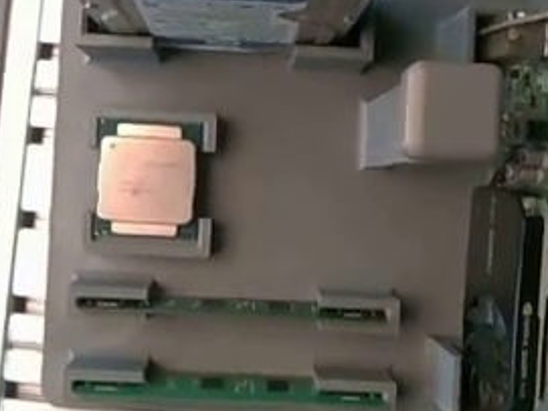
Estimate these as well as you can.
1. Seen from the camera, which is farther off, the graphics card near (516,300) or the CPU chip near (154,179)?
CPU chip
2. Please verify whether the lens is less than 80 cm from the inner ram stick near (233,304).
yes
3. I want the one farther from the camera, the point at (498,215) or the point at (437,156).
point at (498,215)
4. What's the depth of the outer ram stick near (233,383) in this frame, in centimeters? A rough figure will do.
36
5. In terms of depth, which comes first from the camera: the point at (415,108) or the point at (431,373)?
point at (415,108)
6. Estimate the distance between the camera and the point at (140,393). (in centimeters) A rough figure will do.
35
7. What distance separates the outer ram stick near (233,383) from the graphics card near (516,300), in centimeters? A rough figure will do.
13
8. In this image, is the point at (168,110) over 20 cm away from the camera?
yes
